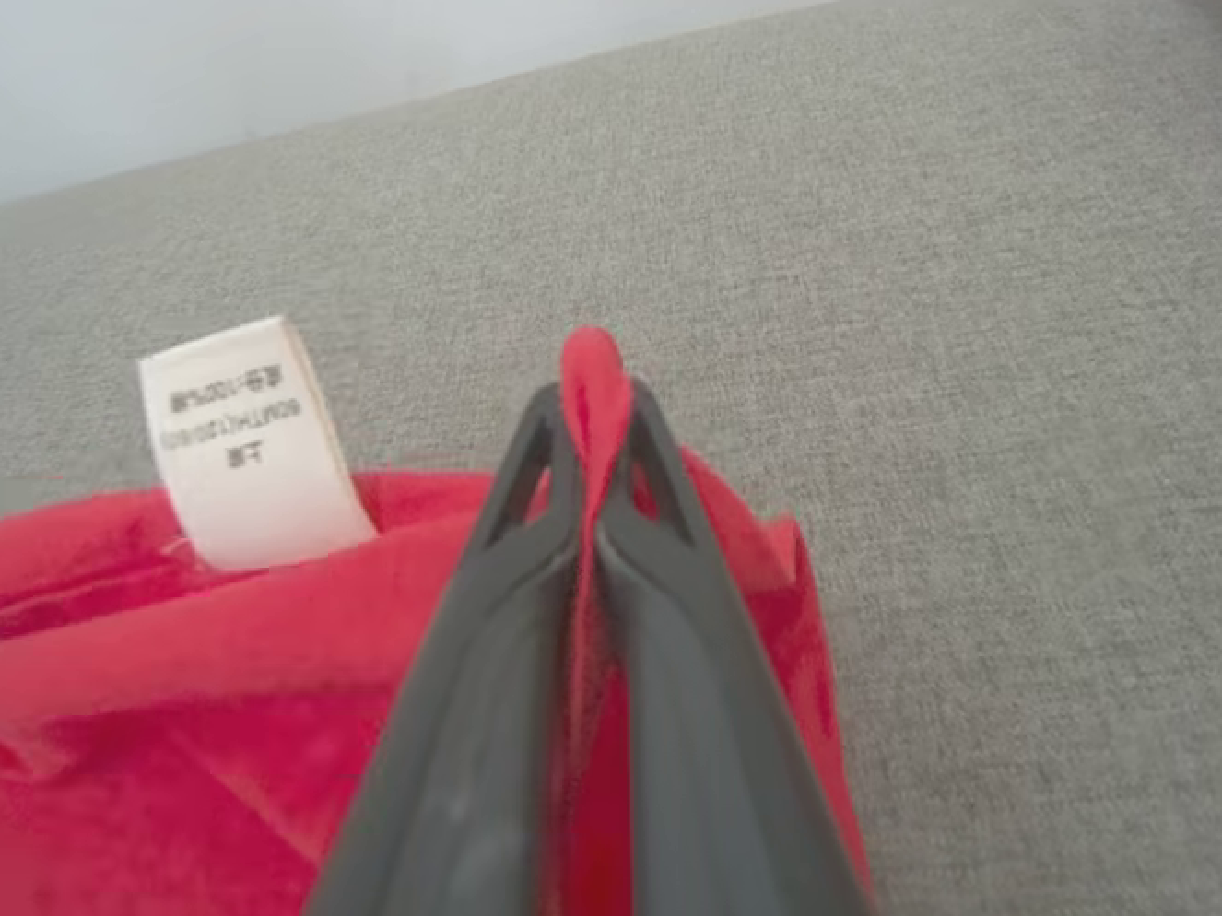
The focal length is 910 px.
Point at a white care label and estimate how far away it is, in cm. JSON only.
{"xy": [247, 441], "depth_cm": 12.0}
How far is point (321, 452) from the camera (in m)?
0.122
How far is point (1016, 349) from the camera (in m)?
0.179
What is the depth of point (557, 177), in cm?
26.8
